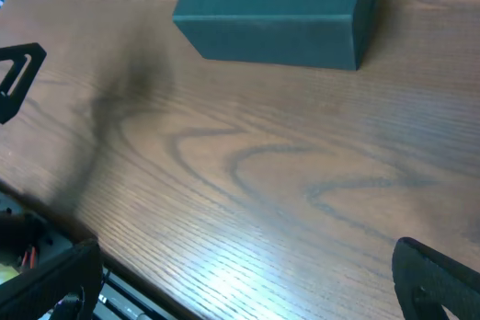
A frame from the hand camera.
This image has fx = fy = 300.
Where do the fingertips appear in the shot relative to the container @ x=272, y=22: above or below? below
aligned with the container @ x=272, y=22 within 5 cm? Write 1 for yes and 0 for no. 0
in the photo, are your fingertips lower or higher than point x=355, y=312 higher
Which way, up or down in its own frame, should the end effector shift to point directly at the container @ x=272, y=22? up
